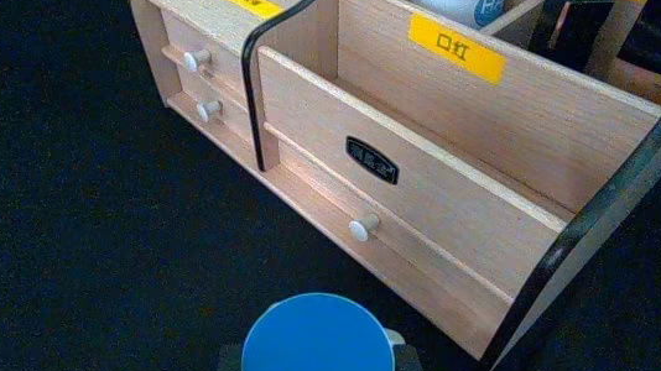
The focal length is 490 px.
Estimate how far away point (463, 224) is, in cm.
19.1
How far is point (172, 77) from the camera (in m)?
0.342
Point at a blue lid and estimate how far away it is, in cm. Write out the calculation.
Pixel: (318, 358)
Opposite edges: (243, 367), (394, 367)
Span in pixels = 394 - 243 = 151 px
Physical span ≈ 4.6 cm
Distance = focal length × physical span / span in pixels = 490 × 4.6 / 151 = 14.9 cm
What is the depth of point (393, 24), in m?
0.237
